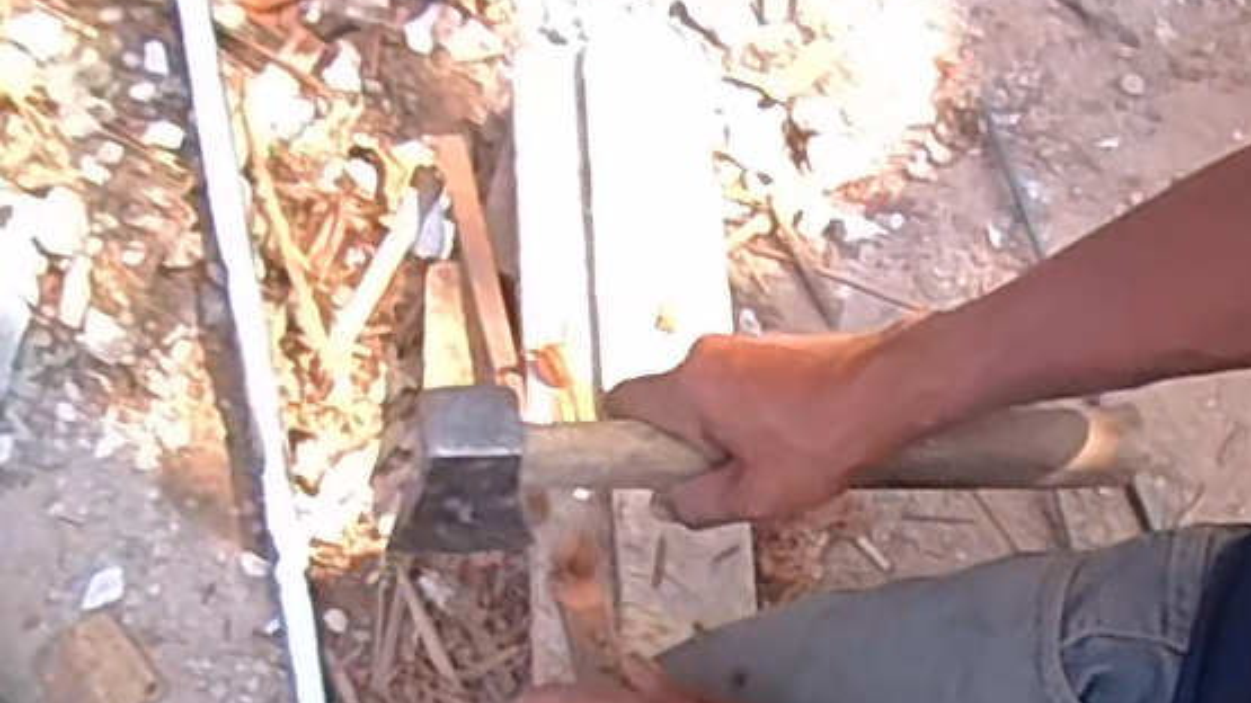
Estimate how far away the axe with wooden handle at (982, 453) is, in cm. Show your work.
Opposite edges: (415, 467), (1141, 467)
Physical span ~ 31.9 cm
Span in the image = 1141 - 415 = 726 px
Focal length ~ 1280 px
Distance = focal length * physical span / span in the image = 1280 * 31.9 / 726 = 56.2 cm
